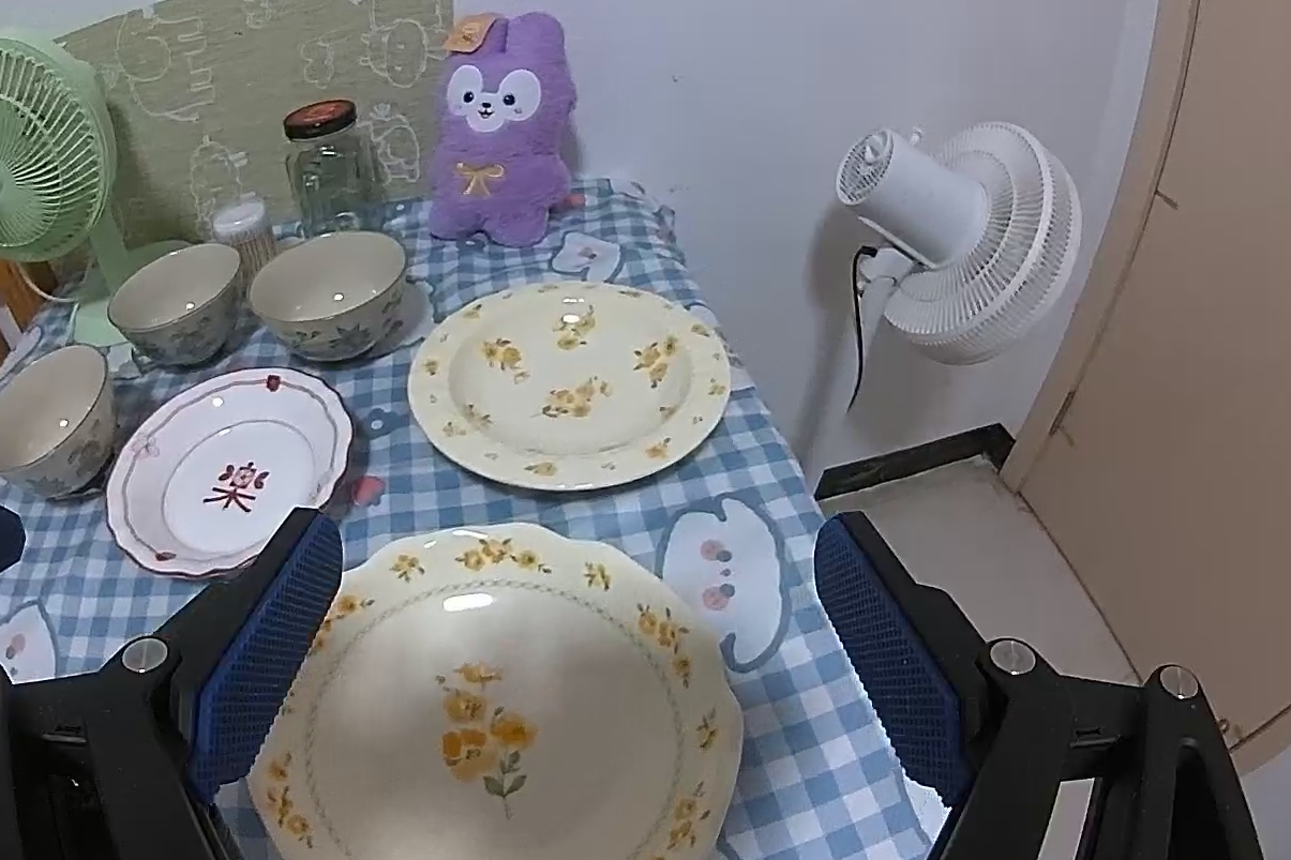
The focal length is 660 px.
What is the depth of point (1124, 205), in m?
0.815
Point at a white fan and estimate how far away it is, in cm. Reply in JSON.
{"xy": [977, 220], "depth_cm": 60.8}
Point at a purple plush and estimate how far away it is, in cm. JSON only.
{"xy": [507, 99], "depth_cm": 57.2}
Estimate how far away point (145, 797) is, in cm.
4.5
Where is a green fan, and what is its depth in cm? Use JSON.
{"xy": [48, 147], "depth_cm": 37.4}
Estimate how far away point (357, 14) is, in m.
0.577
